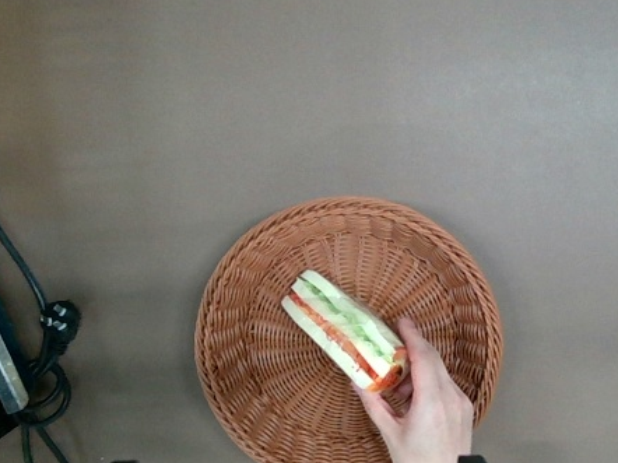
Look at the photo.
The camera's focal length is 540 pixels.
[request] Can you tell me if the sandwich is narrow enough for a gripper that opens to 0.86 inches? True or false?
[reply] False.
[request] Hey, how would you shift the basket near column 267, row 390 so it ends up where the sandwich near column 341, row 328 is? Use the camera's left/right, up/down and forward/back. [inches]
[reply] 3.3 to the right, 2.9 up, 4.1 back
